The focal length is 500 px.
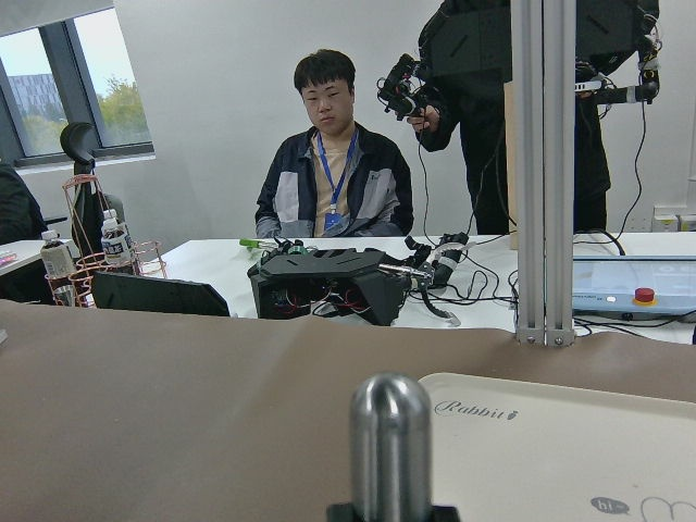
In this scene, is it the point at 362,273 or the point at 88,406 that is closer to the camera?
the point at 88,406

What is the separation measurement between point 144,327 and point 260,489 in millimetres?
491

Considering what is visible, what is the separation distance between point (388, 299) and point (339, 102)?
1039mm

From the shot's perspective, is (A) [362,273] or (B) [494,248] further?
(B) [494,248]

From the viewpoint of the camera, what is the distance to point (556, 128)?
54.3 cm

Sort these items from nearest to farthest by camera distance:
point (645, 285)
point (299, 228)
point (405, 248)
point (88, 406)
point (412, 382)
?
point (412, 382) < point (88, 406) < point (645, 285) < point (405, 248) < point (299, 228)

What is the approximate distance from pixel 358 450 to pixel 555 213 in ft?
1.682

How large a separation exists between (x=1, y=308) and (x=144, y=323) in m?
0.426

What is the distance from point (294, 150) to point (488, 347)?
138.2 centimetres

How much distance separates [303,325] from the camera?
0.793m

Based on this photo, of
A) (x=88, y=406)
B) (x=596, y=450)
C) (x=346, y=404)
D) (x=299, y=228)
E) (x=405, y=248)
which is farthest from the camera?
(x=299, y=228)

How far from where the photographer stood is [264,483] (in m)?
0.496

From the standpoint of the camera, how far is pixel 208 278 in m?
1.356

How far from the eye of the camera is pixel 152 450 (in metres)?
0.568

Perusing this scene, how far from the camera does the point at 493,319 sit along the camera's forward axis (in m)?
0.943

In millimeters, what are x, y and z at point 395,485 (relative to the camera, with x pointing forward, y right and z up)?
(126, 11, -57)

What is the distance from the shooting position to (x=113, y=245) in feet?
3.971

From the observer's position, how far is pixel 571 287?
0.610m

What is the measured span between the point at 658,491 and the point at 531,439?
11.2 centimetres

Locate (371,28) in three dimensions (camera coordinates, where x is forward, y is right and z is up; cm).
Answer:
(244.2, 10.7, 112.1)

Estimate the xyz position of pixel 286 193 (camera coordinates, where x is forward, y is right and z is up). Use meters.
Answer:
(1.840, -0.230, 0.243)

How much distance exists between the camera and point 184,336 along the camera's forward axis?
0.827 metres

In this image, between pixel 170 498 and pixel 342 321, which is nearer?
pixel 170 498
